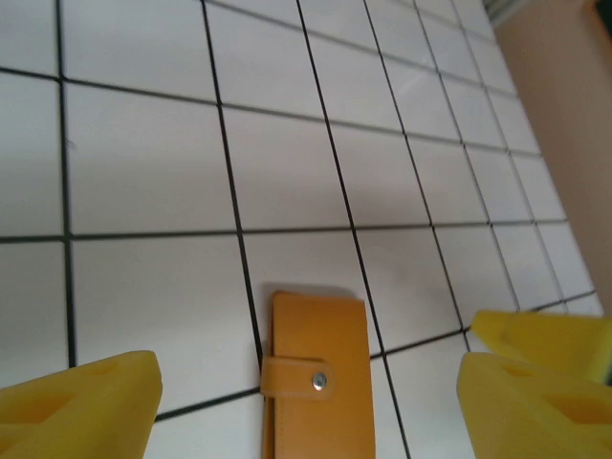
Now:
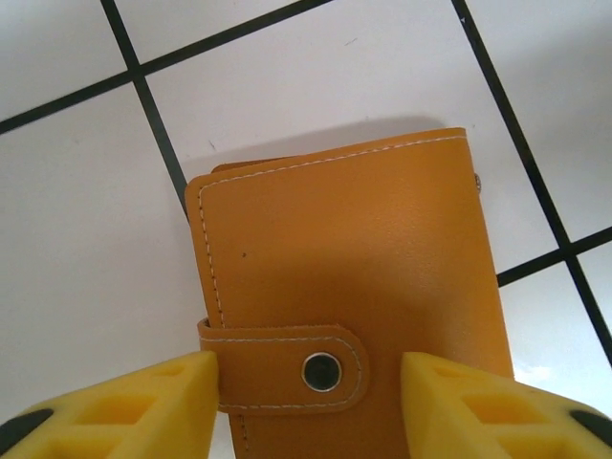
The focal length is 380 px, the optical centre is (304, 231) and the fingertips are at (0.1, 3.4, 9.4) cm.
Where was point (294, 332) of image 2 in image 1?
[310, 362]
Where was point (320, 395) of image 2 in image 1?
[318, 391]
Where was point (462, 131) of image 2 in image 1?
[363, 301]
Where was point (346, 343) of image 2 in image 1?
[328, 370]
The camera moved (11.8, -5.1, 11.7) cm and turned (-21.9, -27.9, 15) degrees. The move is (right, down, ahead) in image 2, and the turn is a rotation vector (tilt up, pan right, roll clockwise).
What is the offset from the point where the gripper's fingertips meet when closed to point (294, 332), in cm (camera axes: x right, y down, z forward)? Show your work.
Same point in image 1: (310, 362)
Lens distortion: small
Without the rotation = (310, 362) rotated by (21.9, 27.9, -15) degrees = (526, 186)
Shift in x = 526 - 294 = 232 px
Pixels from centre = 526 - 304 = 222 px
Depth = (focal length * move right - pixels from centre * move ahead) / shift = (380 * 11.8 - 222 * 11.7) / 232 = (4484 - 2597.4) / 232 = 1886.6 / 232 = 8.1 cm
Right of the camera = (x - centre x) * depth / focal length = (294 - 304) * 8.1 / 380 = -0.2 cm
Down from the camera = (y - centre y) * depth / focal length = (332 - 231) * 8.1 / 380 = 2.2 cm
Offset = (right, down, depth) - fingertips = (-0.2, 2.2, 8.1) - (0.1, 3.4, 9.4) = (-0.3, -1.2, -1.3) cm
Would closing now pinch that exact spot? maybe
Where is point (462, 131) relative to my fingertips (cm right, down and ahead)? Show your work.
Same point in image 1: (363, 301)
Lens distortion: small
Without the rotation = (363, 301) rotated by (21.9, 27.9, -15) degrees = (590, 100)
Shift in x = 590 - 462 = 128 px
Pixels from centre = 590 - 304 = 286 px
Depth = (focal length * move right - pixels from centre * move ahead) / shift = (380 * 11.8 - 286 * 11.7) / 128 = (4484 - 3346.2) / 128 = 1137.8 / 128 = 8.9 cm
Right of the camera = (x - centre x) * depth / focal length = (462 - 304) * 8.9 / 380 = 3.7 cm
Down from the camera = (y - centre y) * depth / focal length = (131 - 231) * 8.9 / 380 = -2.3 cm
Offset = (right, down, depth) - fingertips = (3.7, -2.3, 8.9) - (0.1, 3.4, 9.4) = (3.6, -5.7, -0.5) cm
Would closing now pinch that exact spot? no
